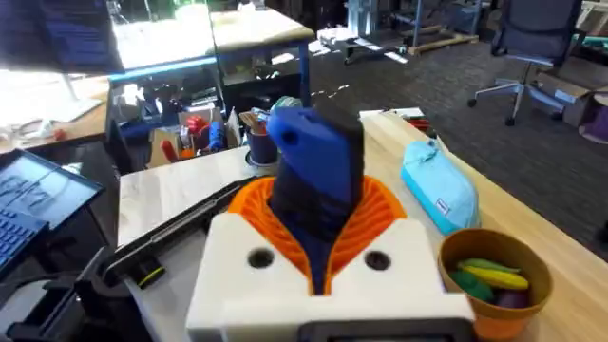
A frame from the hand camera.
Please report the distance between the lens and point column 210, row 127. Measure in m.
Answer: I'd say 1.121 m.
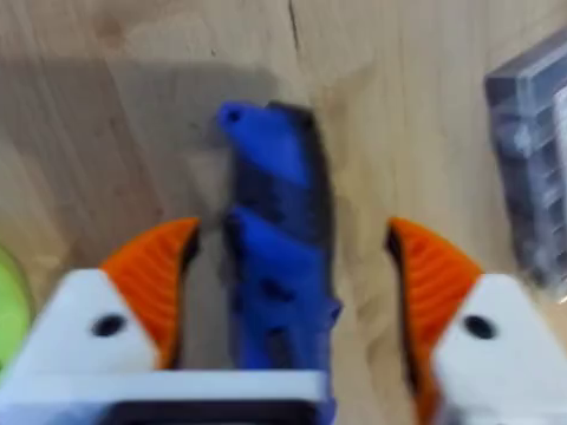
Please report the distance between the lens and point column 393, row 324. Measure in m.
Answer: I'd say 0.320 m.
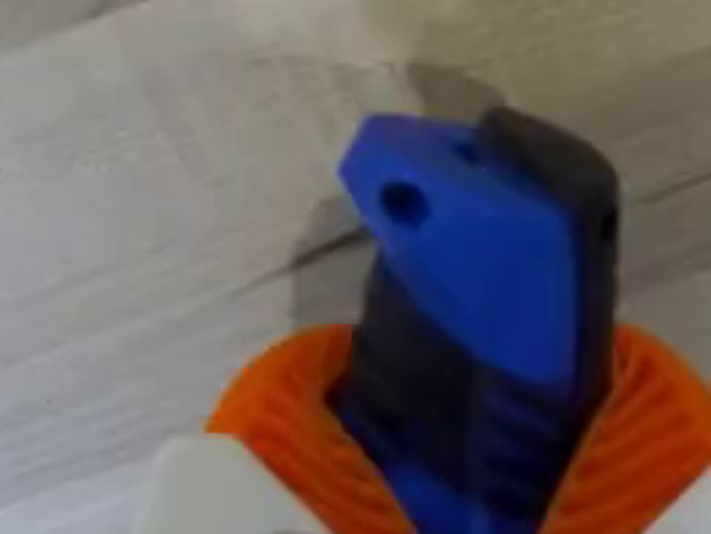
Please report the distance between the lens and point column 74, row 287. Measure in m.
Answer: I'd say 0.224 m.
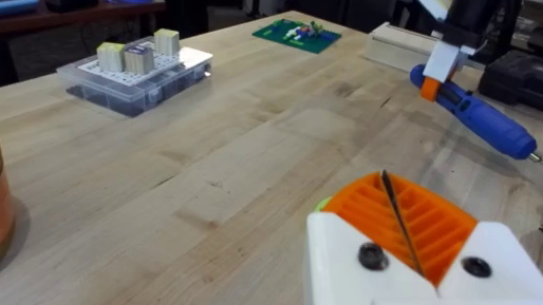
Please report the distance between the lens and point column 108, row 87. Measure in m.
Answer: I'd say 0.536 m.
